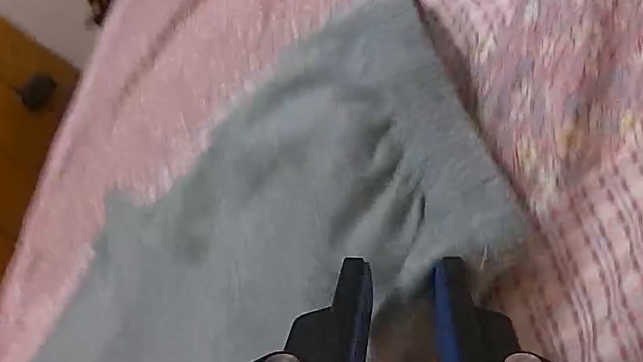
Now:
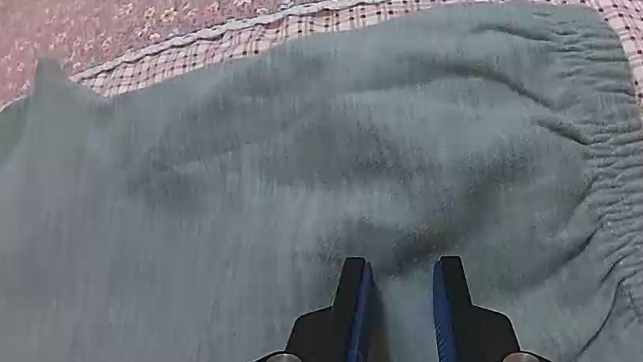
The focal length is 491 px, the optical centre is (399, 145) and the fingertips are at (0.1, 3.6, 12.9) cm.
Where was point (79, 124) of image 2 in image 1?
[136, 225]
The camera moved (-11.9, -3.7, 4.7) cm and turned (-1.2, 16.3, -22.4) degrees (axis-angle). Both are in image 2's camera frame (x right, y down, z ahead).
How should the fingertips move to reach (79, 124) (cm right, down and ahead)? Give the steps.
Match in image 1: (136, 225)
Lens distortion: noticeable, but triangulation still works here
Without the rotation = (136, 225) rotated by (1.2, -16.3, 22.4) degrees = (-92, 70)
Disparity in x = -92 - 79 = -171 px
Pixels from centre = -92 - 399 = -491 px
Depth = (focal length * move right - pixels from centre * move ahead) / disparity = (491 * (-11.9) - (-491) * 4.7) / (-171) = (-5842.9 - (-2307.7)) / (-171) = -3535.2 / (-171) = 20.7 cm
Right of the camera ≈ -16.0 cm
Down from the camera ≈ -1.1 cm
From the fingertips = (right, down, depth) - fingertips = (-16.0, -1.1, 20.7) - (0.1, 3.6, 12.9) = (-16.1, -4.7, 7.8) cm
If I closed now, would that point be between the fingertips? no
